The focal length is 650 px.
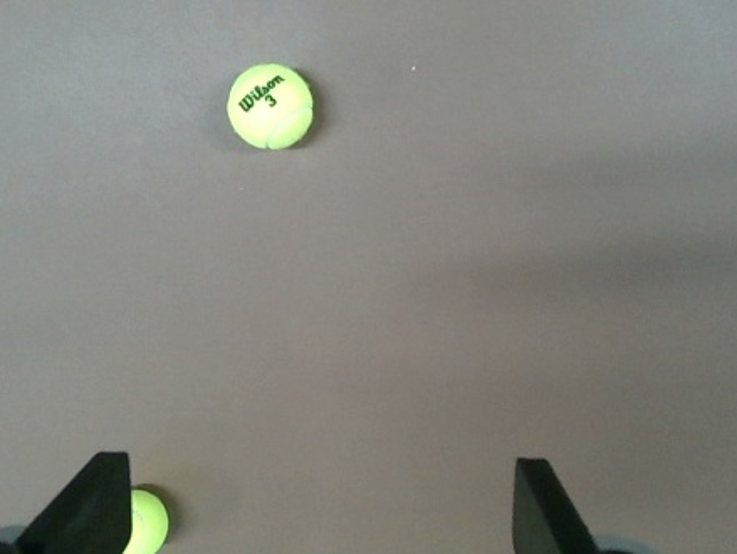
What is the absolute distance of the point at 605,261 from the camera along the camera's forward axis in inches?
22.93

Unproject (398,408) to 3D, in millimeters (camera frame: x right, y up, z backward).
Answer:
(29, -124, -624)

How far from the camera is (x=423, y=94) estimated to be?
1.809 feet

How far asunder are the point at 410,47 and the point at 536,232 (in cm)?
19.5

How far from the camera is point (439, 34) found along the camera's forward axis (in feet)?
1.767

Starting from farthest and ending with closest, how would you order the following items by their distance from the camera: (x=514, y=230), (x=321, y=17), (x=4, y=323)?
(x=4, y=323), (x=514, y=230), (x=321, y=17)

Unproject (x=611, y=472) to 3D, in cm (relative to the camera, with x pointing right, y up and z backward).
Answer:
(23.4, -18.8, -63.3)

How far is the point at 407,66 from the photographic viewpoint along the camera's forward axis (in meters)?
0.546

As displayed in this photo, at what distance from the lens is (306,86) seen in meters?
0.521

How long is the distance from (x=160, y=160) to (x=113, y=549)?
0.476 metres

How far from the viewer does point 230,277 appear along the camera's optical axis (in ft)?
1.958

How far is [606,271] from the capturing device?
0.584m

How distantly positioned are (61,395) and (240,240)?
9.41 inches

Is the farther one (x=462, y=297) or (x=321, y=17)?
(x=462, y=297)

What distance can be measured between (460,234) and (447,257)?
24 millimetres

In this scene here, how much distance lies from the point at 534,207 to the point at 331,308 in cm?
20.4

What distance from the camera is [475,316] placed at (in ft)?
1.964

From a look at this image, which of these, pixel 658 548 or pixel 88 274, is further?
pixel 658 548

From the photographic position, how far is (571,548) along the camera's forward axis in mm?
117

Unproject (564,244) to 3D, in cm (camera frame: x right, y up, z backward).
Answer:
(17.5, 3.0, -58.0)

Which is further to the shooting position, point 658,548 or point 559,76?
point 658,548

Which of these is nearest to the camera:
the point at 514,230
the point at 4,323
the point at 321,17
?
the point at 321,17

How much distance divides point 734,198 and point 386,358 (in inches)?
13.34
